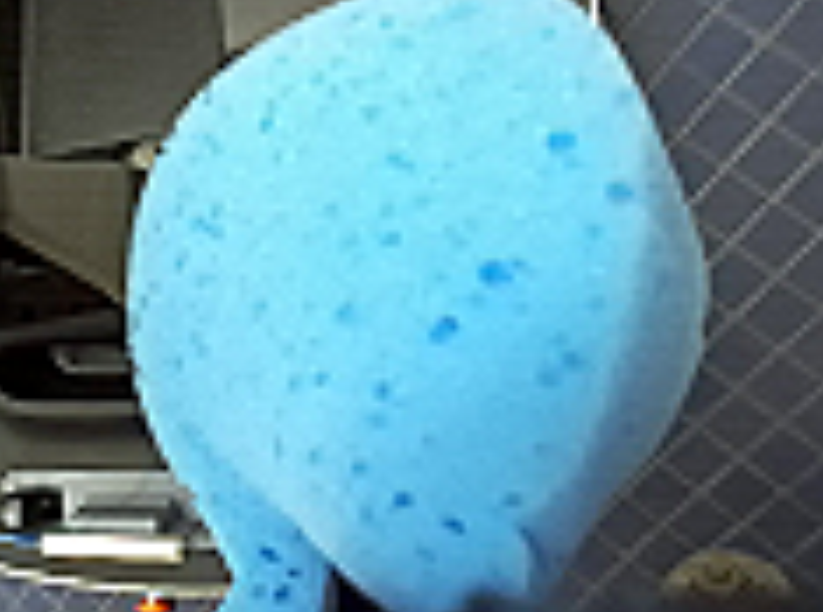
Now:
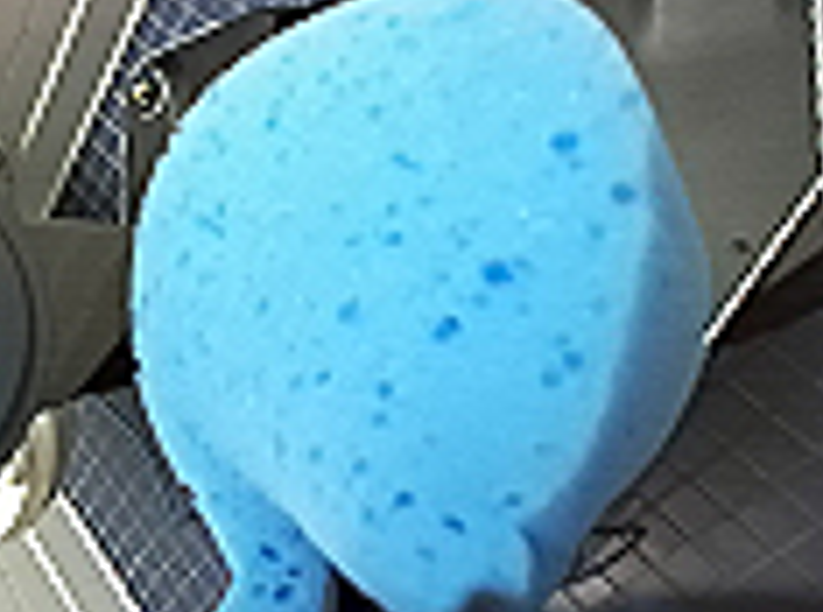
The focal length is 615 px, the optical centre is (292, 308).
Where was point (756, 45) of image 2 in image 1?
out of view
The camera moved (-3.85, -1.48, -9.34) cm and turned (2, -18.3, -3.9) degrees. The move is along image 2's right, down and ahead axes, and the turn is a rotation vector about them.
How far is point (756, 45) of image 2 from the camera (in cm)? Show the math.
Same point in image 1: out of view, so can't triangulate
Depth ~ 39.2 cm
